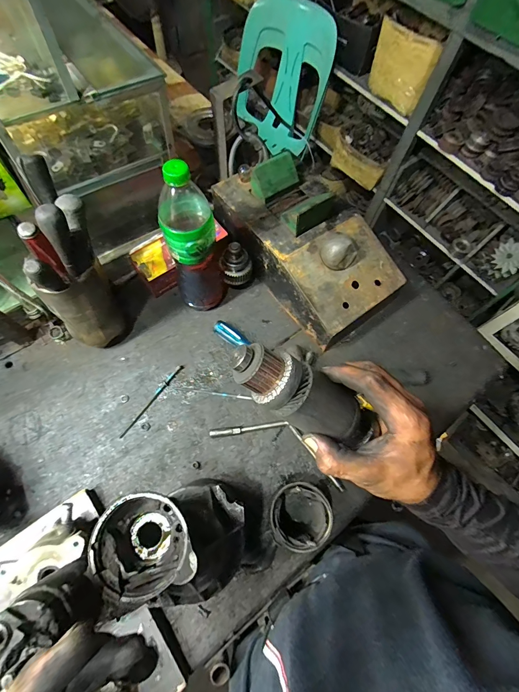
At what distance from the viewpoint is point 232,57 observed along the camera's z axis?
1.717 meters

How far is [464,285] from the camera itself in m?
1.465

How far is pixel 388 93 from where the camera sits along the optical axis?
1179 millimetres

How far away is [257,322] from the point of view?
2.017ft

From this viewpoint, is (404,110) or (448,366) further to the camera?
(404,110)

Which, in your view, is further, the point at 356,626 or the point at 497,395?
the point at 497,395

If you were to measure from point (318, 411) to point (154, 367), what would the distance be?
1.250 ft

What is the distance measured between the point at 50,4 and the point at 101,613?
85.0 cm

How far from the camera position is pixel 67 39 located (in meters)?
0.559

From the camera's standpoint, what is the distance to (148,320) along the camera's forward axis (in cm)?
60.1

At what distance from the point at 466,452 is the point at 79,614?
1570mm

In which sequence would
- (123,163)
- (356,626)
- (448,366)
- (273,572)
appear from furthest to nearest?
1. (448,366)
2. (123,163)
3. (273,572)
4. (356,626)

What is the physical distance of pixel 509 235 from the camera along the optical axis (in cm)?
122.3

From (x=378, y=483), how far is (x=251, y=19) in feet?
5.693

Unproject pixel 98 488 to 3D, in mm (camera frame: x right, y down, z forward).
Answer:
(-243, 215, 488)

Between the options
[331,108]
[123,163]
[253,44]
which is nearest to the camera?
[123,163]

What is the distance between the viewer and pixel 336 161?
1.466 meters

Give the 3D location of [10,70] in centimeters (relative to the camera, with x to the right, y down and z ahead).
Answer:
(-30.0, -33.1, 38.9)

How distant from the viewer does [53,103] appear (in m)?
0.405

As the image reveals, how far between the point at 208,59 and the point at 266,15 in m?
0.817

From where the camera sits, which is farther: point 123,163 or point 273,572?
point 123,163

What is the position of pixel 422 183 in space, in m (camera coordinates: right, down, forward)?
(0.668, -0.664, 1.320)

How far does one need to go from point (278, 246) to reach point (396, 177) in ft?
3.616
